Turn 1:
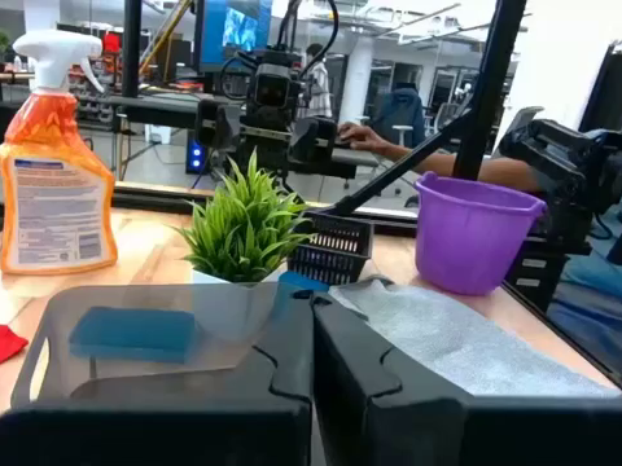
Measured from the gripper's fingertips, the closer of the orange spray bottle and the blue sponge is the blue sponge.
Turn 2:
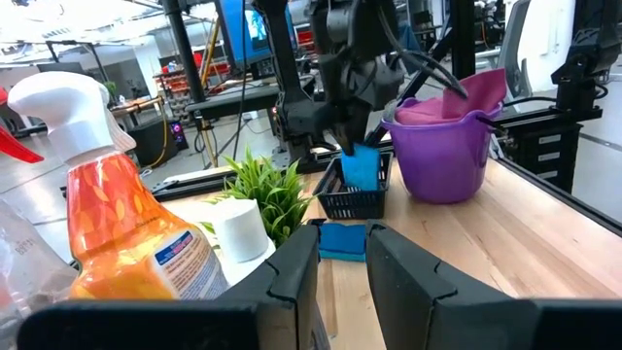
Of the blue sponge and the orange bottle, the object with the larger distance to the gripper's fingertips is the blue sponge.
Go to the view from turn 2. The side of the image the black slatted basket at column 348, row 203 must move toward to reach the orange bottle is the left.
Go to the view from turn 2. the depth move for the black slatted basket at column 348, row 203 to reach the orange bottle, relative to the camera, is closer
